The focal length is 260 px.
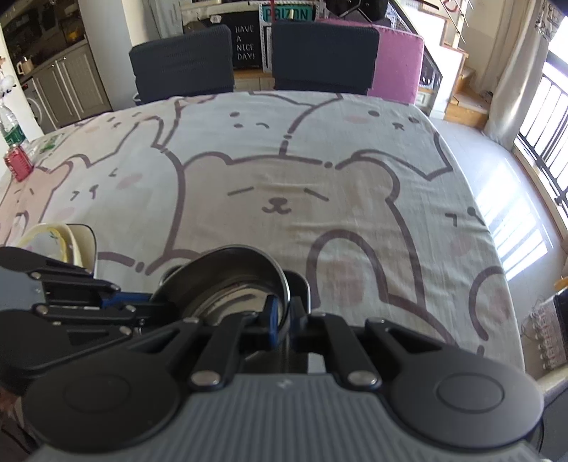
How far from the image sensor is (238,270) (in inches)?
7.17

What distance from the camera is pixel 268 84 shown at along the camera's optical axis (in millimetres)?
1816

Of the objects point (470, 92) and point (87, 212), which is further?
point (470, 92)

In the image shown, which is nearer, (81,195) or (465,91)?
(81,195)

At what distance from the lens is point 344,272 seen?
28.3 centimetres

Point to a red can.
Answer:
(18, 164)

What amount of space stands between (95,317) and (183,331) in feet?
0.265

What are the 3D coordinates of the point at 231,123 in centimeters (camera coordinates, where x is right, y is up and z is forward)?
(-9.7, 21.9, 44.9)

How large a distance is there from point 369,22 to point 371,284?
1.855 metres

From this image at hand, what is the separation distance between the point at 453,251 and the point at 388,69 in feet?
5.568

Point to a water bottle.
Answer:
[10, 129]

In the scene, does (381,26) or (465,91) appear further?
(465,91)

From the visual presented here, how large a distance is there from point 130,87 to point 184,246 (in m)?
2.287

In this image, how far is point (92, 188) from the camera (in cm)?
37.3

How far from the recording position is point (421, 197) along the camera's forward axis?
1.123ft

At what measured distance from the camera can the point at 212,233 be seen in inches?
12.40

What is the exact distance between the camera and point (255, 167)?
378 mm

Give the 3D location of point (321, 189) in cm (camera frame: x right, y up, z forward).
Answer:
(5.0, 7.0, 35.0)

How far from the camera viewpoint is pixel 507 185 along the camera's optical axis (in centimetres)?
147.4
